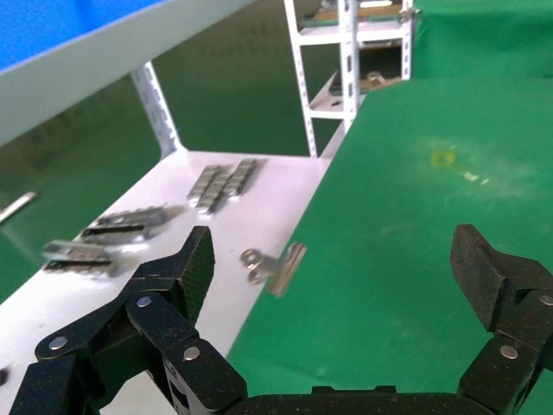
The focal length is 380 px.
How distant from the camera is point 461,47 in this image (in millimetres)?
1167

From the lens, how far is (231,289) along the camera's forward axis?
0.565 meters

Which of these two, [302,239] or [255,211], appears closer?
[302,239]

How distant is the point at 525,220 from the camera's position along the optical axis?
1.318 feet

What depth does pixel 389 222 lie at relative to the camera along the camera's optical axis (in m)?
0.439

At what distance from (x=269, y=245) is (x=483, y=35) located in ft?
3.359

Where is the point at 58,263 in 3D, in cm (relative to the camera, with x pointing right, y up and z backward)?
(-38.3, -9.9, -69.0)

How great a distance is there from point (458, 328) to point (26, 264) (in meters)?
2.541

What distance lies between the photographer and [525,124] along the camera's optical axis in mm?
552

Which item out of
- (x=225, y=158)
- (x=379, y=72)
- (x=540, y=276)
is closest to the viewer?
(x=540, y=276)

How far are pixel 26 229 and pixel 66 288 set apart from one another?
89.41 inches

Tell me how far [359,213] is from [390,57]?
1594mm

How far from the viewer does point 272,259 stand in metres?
0.428

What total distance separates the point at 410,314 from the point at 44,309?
0.582 meters

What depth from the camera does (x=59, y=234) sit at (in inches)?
95.72

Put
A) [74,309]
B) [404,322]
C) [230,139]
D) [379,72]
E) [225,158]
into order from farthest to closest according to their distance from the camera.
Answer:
1. [230,139]
2. [379,72]
3. [225,158]
4. [74,309]
5. [404,322]

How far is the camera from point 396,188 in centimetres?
48.6

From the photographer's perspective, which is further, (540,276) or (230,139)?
(230,139)

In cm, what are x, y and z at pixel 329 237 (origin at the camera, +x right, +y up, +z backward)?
(6.3, -3.5, -43.9)

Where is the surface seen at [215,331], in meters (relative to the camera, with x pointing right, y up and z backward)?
(-0.081, -0.168, -0.513)

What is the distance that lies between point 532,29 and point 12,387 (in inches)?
58.09

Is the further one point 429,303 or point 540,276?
point 429,303

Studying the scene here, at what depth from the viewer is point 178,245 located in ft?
2.192
